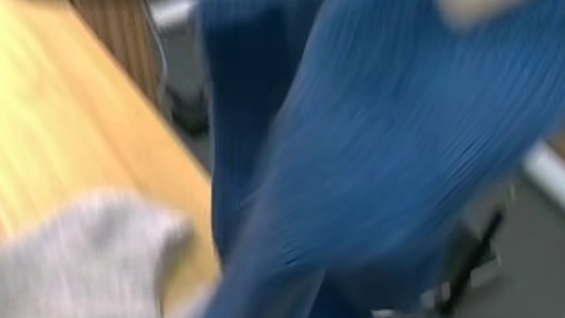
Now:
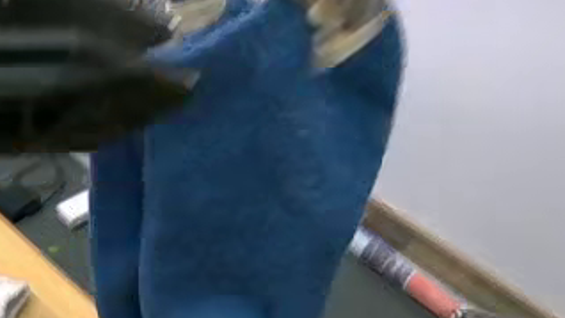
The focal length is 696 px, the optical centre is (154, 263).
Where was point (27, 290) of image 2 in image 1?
[189, 225]
